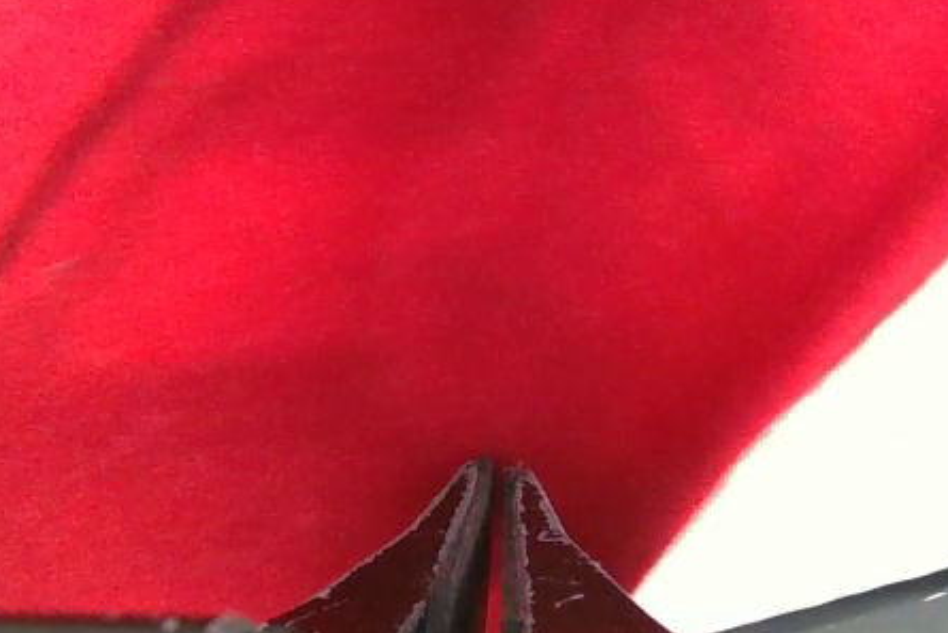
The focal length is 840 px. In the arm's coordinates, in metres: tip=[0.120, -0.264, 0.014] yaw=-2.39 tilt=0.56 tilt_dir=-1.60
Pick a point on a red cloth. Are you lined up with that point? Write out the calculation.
Red cloth: pixel (335, 186)
Where the gripper would land: (480, 460)
Gap right in the image ≈ -0.021 m
Gap up in the image ≈ 0.052 m
Image right, in the arm's axes = (cos(yaw), sin(yaw)) = (cos(-2.39), sin(-2.39)) = (-0.731, -0.683)
Image up, in the arm's axes = (-sin(yaw), cos(yaw)) = (0.683, -0.731)
Move = gap right × image right + gap up × image up = -0.021 × (-0.731, -0.683) + 0.052 × (0.683, -0.731) = (0.051, -0.024) m
Goal = tip + move = (0.120, -0.264) + (0.051, -0.024) = (0.171, -0.288) m
Length of the move = √(0.051² + (-0.024)²) = 0.056 m
Lined up (within 0.02 m)? 0.056 ≥ 0.02, so no
